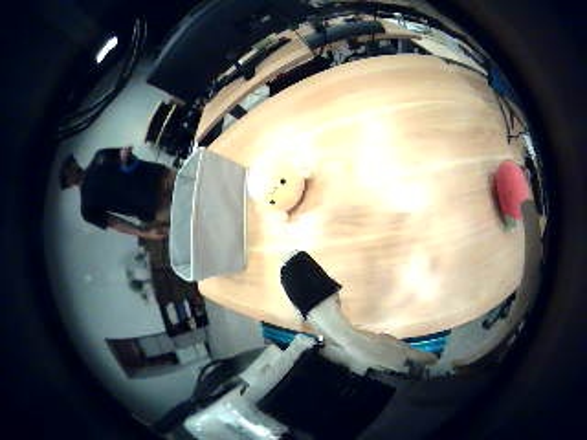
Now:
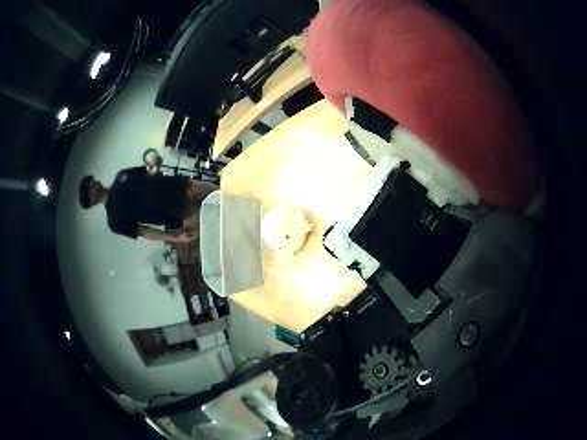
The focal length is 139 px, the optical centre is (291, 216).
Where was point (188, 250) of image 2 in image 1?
[161, 250]
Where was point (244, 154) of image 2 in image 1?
[229, 131]
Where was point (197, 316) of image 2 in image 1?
[174, 326]
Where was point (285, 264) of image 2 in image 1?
[275, 237]
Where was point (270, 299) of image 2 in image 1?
[255, 288]
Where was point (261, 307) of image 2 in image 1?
[243, 302]
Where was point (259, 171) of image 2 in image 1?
[245, 141]
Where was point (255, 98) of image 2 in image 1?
[249, 74]
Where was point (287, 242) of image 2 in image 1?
[281, 192]
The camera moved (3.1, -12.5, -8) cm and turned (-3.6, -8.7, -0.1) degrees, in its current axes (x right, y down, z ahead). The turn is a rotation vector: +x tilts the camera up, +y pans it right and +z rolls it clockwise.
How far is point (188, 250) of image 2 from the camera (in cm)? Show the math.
Same point in image 1: (161, 250)
Lens distortion: too large to triangulate
Depth by eye ≈ 187.0 cm
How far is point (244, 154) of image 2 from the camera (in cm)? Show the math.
Same point in image 1: (229, 131)
Lens distortion: too large to triangulate
Depth by eye ≈ 64.0 cm
